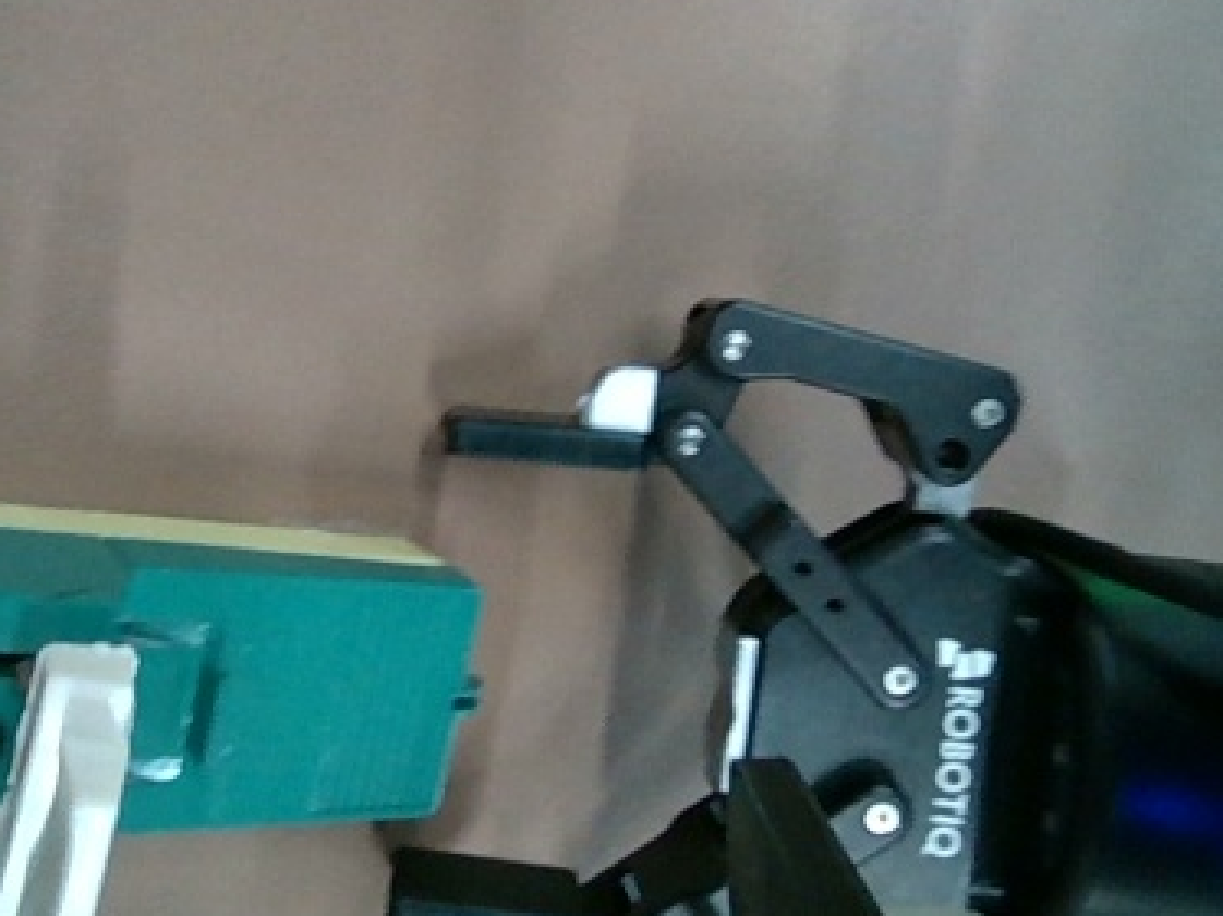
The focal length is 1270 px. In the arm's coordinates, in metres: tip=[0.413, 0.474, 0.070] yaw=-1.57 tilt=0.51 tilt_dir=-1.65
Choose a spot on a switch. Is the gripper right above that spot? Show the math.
Switch: at (276, 662)
Spot straight below the gripper: (238, 661)
Error right in the image ≈ 0.007 m
Error up in the image ≈ -0.003 m
Image right, in the arm's axes = (cos(yaw), sin(yaw)) = (cos(-1.57), sin(-1.57)) = (0.001, -1.000)
Image up, in the arm's axes = (-sin(yaw), cos(yaw)) = (1.000, 0.001)
Move = error right · image right + error up · image up = 0.007 · (0.001, -1.000) + (-0.003) · (1.000, 0.001) = (-0.003, -0.007) m
Goal = tip + move = (0.413, 0.474) + (-0.003, -0.007) = (0.410, 0.467) m
Distance to move = √((-0.003)² + (-0.007)²) = 0.008 m
Lined up (within 0.02 m)? 0.008 < 0.02, so yes
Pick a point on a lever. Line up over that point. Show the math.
Lever: at (60, 819)
Spot straight below the gripper: (238, 661)
Error right in the image ≈ -0.037 m
Error up in the image ≈ 0.004 m
Image right, in the arm's axes = (cos(yaw), sin(yaw)) = (cos(-1.57), sin(-1.57)) = (0.001, -1.000)
Image up, in the arm's axes = (-sin(yaw), cos(yaw)) = (1.000, 0.001)
Move = error right · image right + error up · image up = -0.037 · (0.001, -1.000) + 0.004 · (1.000, 0.001) = (0.004, 0.037) m
Goal = tip + move = (0.413, 0.474) + (0.004, 0.037) = (0.417, 0.511) m
Distance to move = √(0.004² + 0.037²) = 0.037 m
Lined up before moving (within 0.02 m)? 0.037 ≥ 0.02, so no
